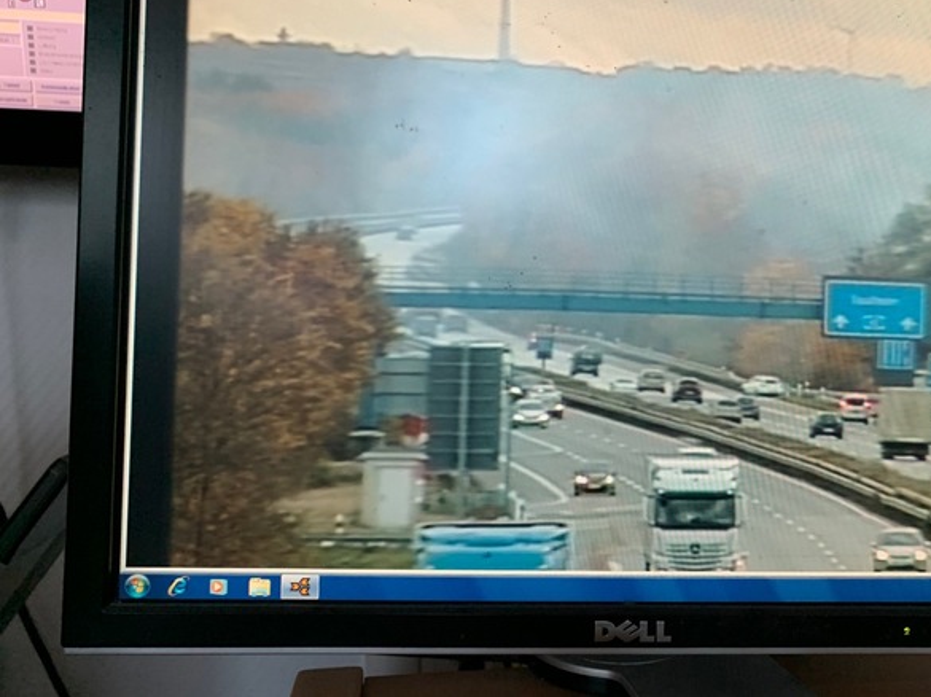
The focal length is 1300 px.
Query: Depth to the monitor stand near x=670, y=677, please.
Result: 548 millimetres
